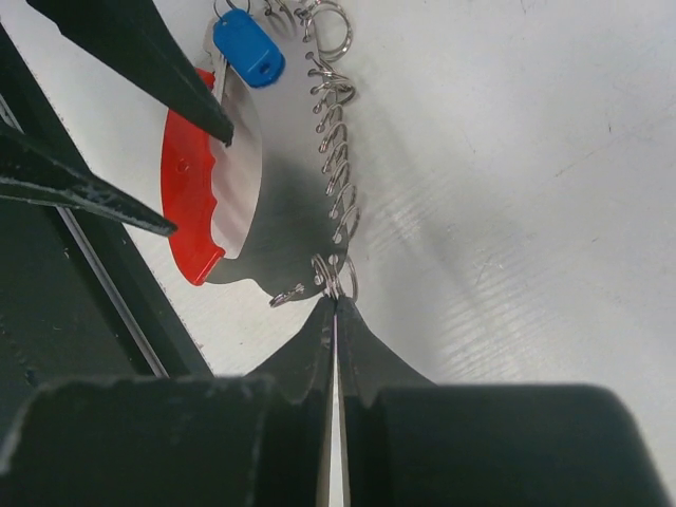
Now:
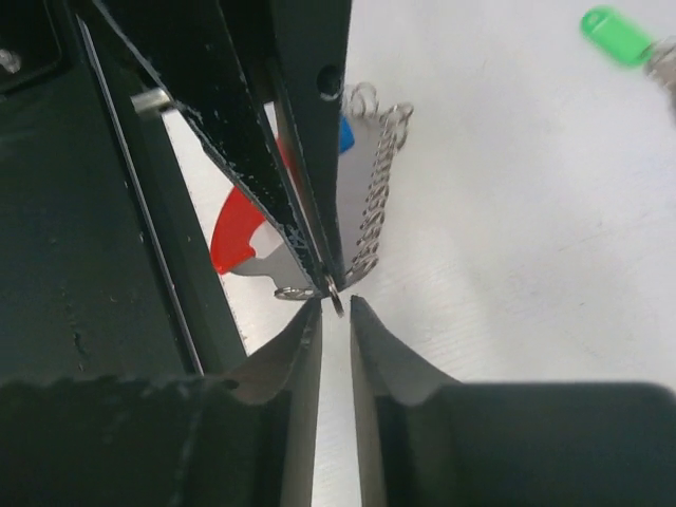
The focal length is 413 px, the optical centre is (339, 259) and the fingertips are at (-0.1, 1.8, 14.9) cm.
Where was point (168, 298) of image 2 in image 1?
[115, 315]
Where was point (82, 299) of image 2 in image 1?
[25, 333]
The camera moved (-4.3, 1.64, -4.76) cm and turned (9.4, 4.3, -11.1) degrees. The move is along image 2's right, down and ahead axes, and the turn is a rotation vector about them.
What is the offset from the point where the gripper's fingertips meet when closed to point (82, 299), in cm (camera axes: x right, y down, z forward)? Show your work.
Match in image 1: (25, 333)
Lens distortion: small
Without the rotation = (25, 333) rotated by (-9.4, -4.3, 11.1) degrees = (-55, 340)
Shift in x = -55 - 82 = -137 px
Pixels from centre = -55 - 339 = -394 px
Depth = (focal length × move right - pixels from centre × move ahead) / shift = (413 × (-4.3) - (-394) × (-4.76)) / (-137) = (-1775.9 - 1875.44) / (-137) = -3651.34 / (-137) = 26.7 cm
Right of the camera = (x - centre x) × depth / focal length = (82 - 339) × 26.7 / 413 = -16.6 cm
Down from the camera = (y - centre y) × depth / focal length = (299 - 259) × 26.7 / 413 = 2.6 cm
Offset = (right, down, depth) - fingertips = (-16.6, 2.6, 26.7) - (-0.1, 1.8, 14.9) = (-16.5, 0.8, 11.8) cm
Between the fingers? no
